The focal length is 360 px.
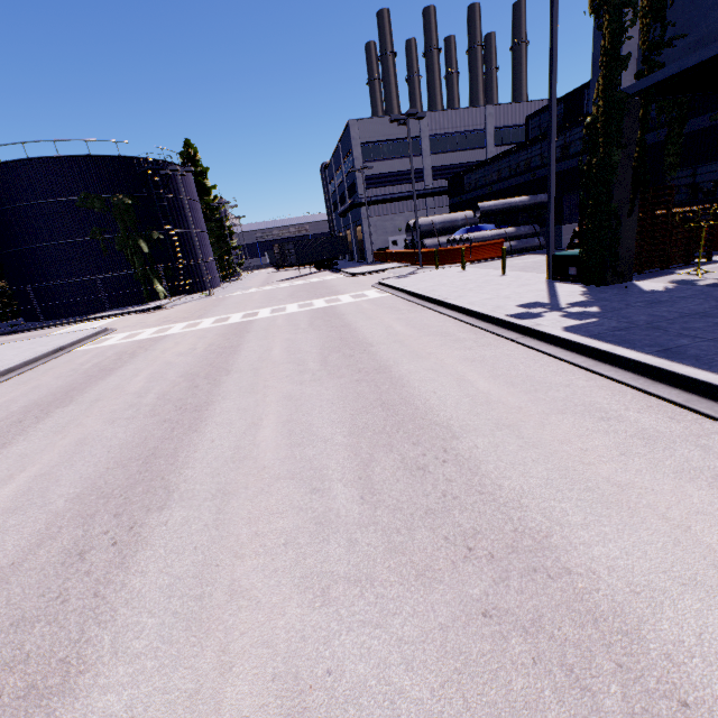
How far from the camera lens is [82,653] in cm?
274

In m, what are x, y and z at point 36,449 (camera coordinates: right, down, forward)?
(-5.77, 1.62, 6.43)

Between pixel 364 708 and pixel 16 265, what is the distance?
1636 inches

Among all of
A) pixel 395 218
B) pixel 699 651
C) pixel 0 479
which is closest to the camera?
pixel 699 651

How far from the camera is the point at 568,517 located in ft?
10.8

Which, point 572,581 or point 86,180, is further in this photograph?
point 86,180

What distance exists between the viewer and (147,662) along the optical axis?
8.55ft

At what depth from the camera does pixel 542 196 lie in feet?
83.9

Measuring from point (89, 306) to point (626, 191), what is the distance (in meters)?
37.3

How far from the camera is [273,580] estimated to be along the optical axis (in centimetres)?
311

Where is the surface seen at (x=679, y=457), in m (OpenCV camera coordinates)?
(3.41, 1.05, 3.82)

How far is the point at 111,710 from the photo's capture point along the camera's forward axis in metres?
2.35

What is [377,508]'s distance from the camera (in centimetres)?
375

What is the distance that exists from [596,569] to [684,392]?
358 centimetres

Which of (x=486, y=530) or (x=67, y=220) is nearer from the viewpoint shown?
(x=486, y=530)

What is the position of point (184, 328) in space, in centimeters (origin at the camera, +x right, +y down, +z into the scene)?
(-831, -147, 1711)

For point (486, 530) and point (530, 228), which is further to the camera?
point (530, 228)

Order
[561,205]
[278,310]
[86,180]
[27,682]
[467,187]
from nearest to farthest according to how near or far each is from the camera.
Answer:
[27,682], [278,310], [561,205], [86,180], [467,187]

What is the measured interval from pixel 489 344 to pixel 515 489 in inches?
197

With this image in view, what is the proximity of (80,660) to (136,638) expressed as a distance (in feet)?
1.26

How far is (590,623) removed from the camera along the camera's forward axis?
2.43 m

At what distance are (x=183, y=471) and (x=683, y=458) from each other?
6020mm

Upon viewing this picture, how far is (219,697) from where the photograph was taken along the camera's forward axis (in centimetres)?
233
